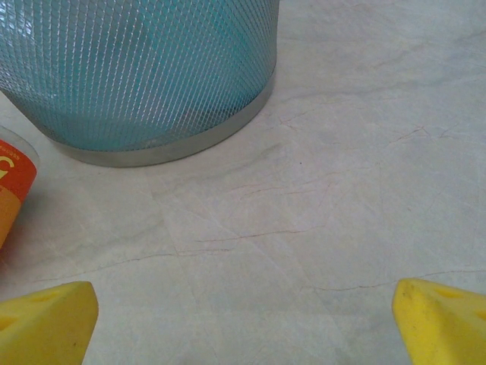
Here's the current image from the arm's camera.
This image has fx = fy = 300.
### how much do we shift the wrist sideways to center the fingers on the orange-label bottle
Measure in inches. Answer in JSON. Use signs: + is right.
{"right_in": -5}

